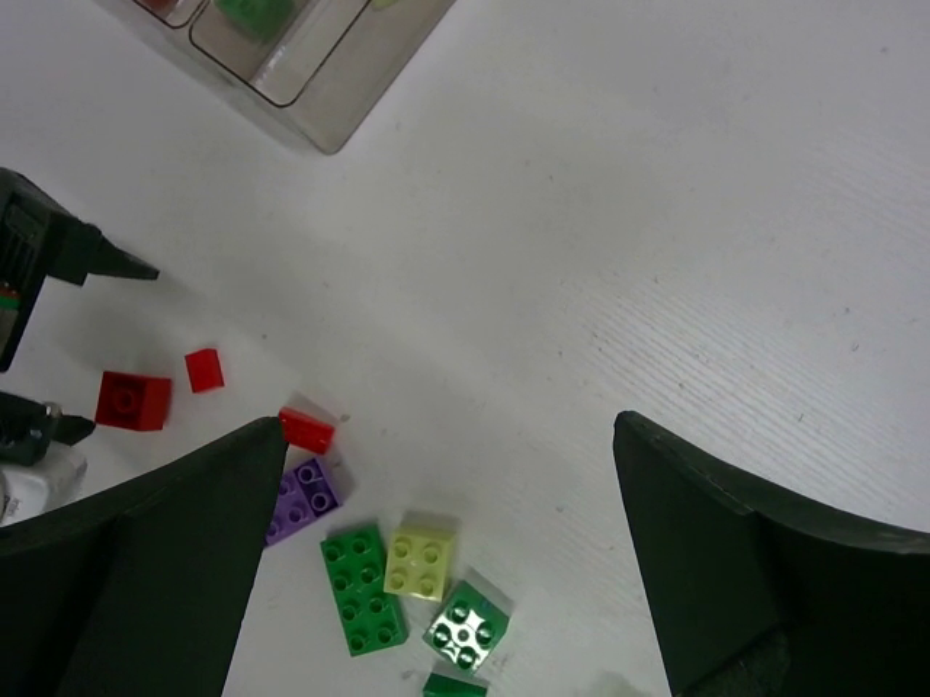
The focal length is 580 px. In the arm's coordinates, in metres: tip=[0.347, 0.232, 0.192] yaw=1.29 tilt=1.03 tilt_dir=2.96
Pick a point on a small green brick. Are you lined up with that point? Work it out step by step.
Small green brick: at (353, 555)
Going straight down, the gripper lands at: (509, 433)
Offset right in the image ≈ -0.085 m
Offset up in the image ≈ -0.065 m
Image right, in the arm's axes = (cos(yaw), sin(yaw)) = (cos(1.29), sin(1.29)) = (0.277, 0.961)
Image up, in the arm's axes = (-sin(yaw), cos(yaw)) = (-0.961, 0.277)
Move = offset right × image right + offset up × image up = -0.085 × (0.277, 0.961) + (-0.065) × (-0.961, 0.277) = (0.039, -0.100) m
Goal = tip + move = (0.347, 0.232) + (0.039, -0.100) = (0.386, 0.132) m
Distance to move = √(0.039² + (-0.100)²) = 0.107 m
Lined up (within 0.02 m)? 0.107 ≥ 0.02, so no
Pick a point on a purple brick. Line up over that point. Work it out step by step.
Purple brick: at (308, 497)
Going straight down, the gripper lands at: (509, 433)
Offset right in the image ≈ -0.108 m
Offset up in the image ≈ -0.033 m
Image right, in the arm's axes = (cos(yaw), sin(yaw)) = (cos(1.29), sin(1.29)) = (0.277, 0.961)
Image up, in the arm's axes = (-sin(yaw), cos(yaw)) = (-0.961, 0.277)
Move = offset right × image right + offset up × image up = -0.108 × (0.277, 0.961) + (-0.033) × (-0.961, 0.277) = (0.002, -0.113) m
Goal = tip + move = (0.347, 0.232) + (0.002, -0.113) = (0.349, 0.119) m
Distance to move = √(0.002² + (-0.113)²) = 0.113 m
Lined up before moving (within 0.02 m)? 0.113 ≥ 0.02, so no
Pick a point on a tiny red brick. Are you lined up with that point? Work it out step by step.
Tiny red brick: at (205, 371)
Going straight down, the gripper lands at: (509, 433)
Offset right in the image ≈ -0.179 m
Offset up in the image ≈ 0.038 m
Image right, in the arm's axes = (cos(yaw), sin(yaw)) = (cos(1.29), sin(1.29)) = (0.277, 0.961)
Image up, in the arm's axes = (-sin(yaw), cos(yaw)) = (-0.961, 0.277)
Move = offset right × image right + offset up × image up = -0.179 × (0.277, 0.961) + 0.038 × (-0.961, 0.277) = (-0.086, -0.161) m
Goal = tip + move = (0.347, 0.232) + (-0.086, -0.161) = (0.261, 0.071) m
Distance to move = √((-0.086)² + (-0.161)²) = 0.183 m
Lined up (within 0.02 m)? 0.183 ≥ 0.02, so no
